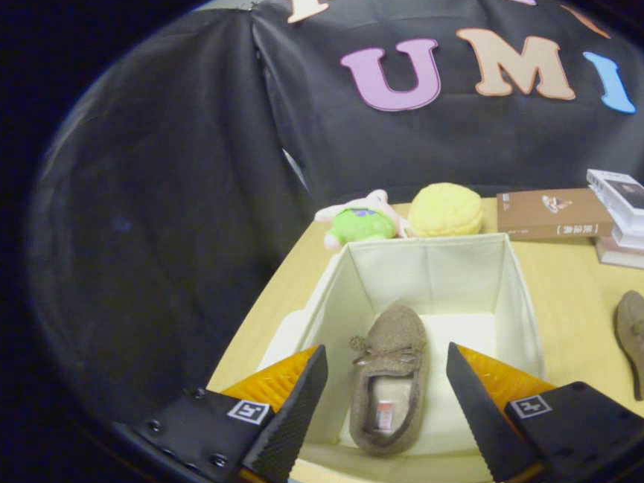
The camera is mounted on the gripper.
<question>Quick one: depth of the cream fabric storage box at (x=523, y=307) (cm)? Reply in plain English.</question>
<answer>The distance between the lens and the cream fabric storage box at (x=523, y=307) is 14.0 centimeters.</answer>
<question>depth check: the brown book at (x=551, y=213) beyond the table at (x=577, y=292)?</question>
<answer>yes</answer>
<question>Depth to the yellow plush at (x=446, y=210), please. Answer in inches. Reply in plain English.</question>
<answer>The yellow plush at (x=446, y=210) sits 16.3 inches from the camera.</answer>
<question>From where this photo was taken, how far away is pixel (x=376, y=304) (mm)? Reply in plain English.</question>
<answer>The distance from the camera to pixel (x=376, y=304) is 336 millimeters.</answer>
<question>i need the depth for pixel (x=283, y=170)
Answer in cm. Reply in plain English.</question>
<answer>Pixel (x=283, y=170) lies at roughly 80.5 centimeters from the camera.</answer>
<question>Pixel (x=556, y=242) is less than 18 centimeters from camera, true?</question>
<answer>no</answer>
